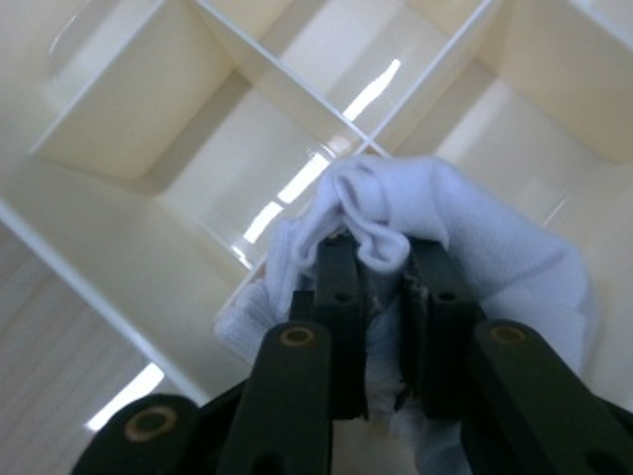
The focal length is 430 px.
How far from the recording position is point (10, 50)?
6.09 inches

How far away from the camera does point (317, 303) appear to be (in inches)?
2.92

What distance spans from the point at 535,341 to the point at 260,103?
123mm

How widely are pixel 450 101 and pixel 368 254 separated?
0.085 metres

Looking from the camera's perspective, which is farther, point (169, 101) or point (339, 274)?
point (169, 101)

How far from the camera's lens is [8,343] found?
0.165 m

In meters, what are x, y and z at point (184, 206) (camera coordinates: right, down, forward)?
(-0.047, -0.011, 0.157)

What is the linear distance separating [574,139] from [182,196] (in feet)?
0.454

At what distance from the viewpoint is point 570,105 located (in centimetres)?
12.9

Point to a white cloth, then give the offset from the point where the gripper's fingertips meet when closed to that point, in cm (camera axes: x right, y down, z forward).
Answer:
(477,232), offset (1.7, -0.9, -2.5)

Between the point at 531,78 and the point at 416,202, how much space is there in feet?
0.254

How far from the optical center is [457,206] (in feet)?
0.290

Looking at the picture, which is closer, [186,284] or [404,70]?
[186,284]

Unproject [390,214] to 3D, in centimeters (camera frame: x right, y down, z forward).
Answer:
(1.6, -0.5, 8.9)

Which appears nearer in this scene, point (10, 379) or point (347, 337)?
point (347, 337)

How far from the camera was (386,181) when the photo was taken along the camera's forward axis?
0.089 meters

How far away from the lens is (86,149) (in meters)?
0.125

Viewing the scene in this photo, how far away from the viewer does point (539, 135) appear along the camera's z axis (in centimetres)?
14.3
